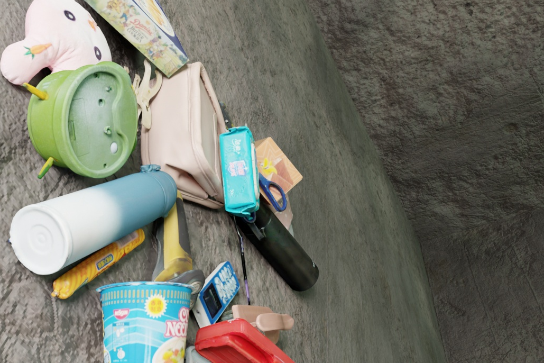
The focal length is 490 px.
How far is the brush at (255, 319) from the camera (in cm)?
72.5
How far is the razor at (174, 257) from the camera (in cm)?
61.4
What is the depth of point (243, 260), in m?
0.783
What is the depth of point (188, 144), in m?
0.716
